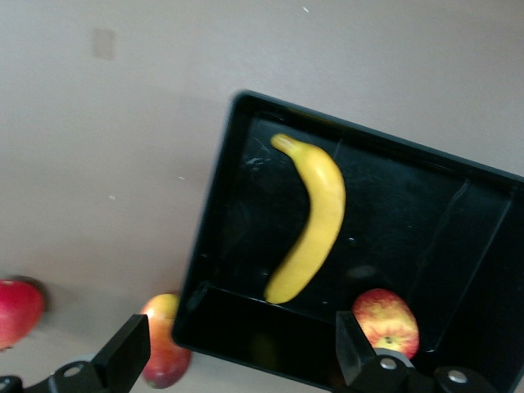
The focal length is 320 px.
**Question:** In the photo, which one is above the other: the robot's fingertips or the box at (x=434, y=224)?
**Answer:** The box at (x=434, y=224)

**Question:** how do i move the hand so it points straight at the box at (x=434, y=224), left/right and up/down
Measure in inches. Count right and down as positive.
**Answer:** (+8.0, -0.7)

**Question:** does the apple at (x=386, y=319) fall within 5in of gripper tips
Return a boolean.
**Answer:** False

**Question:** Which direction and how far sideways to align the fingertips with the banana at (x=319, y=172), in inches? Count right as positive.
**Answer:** +2.6

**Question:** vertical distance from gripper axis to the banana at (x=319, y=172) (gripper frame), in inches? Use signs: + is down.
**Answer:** -3.0

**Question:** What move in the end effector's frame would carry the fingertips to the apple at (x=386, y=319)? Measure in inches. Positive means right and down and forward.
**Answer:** (+5.3, +2.9, +6.0)

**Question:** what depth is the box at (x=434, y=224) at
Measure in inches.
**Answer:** 14.2

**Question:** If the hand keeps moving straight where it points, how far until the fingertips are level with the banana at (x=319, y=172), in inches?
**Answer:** 6.3

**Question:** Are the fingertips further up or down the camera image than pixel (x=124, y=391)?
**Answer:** Up

